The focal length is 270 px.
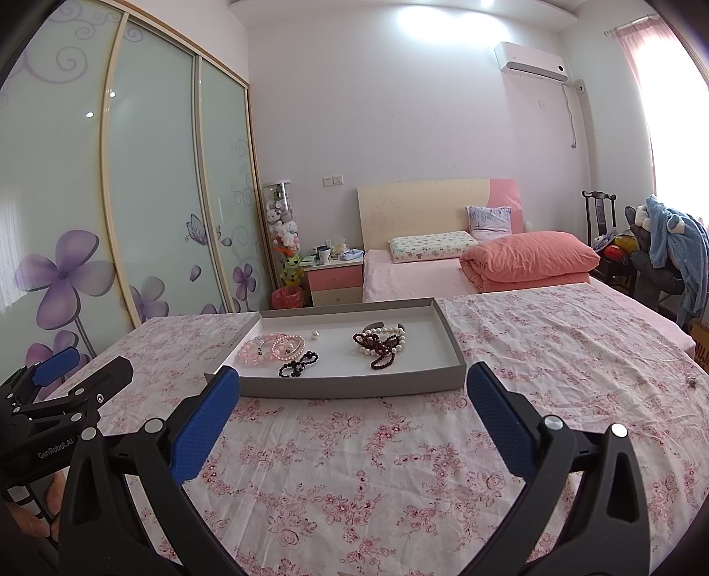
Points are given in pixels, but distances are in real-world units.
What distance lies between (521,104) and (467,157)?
92.5 centimetres

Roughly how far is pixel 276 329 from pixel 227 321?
0.163 m

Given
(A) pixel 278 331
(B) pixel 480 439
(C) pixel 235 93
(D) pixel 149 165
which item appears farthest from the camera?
(C) pixel 235 93

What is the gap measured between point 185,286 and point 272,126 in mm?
1672

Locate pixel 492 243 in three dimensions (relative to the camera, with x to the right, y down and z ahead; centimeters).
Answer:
(73.9, -23.8, 131.7)

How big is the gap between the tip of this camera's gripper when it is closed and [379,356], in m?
0.251

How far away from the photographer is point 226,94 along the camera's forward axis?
1616 millimetres

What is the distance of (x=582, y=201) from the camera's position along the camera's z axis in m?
2.069

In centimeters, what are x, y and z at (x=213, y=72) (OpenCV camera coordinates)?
(-105.8, -162.1, 136.9)

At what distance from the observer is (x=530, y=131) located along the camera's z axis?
1.924 m

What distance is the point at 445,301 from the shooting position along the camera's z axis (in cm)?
51.9

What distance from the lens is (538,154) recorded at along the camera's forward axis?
1.989 metres

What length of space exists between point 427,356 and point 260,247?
2.195 meters

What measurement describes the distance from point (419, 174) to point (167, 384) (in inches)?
91.44

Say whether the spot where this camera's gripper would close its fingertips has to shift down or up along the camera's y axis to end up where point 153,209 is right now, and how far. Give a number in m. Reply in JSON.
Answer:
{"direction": "up", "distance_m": 0.423}

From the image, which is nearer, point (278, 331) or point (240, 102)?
point (278, 331)

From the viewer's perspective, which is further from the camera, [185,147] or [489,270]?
[185,147]

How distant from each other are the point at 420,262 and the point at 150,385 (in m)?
1.725

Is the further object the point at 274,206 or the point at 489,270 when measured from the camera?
the point at 274,206

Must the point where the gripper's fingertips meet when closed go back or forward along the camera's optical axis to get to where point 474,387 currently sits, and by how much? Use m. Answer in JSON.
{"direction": "back", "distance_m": 0.031}

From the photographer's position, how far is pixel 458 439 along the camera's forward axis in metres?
0.215

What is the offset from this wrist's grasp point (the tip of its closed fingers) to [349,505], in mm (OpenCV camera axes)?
(-5, 136, 37)

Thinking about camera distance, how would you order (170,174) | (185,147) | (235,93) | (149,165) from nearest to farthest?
(149,165) < (170,174) < (185,147) < (235,93)

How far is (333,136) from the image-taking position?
2117 mm

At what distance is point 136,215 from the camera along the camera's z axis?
0.928 m

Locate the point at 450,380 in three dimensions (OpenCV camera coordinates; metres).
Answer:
(0.106, 0.103, 0.277)

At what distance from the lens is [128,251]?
885 millimetres
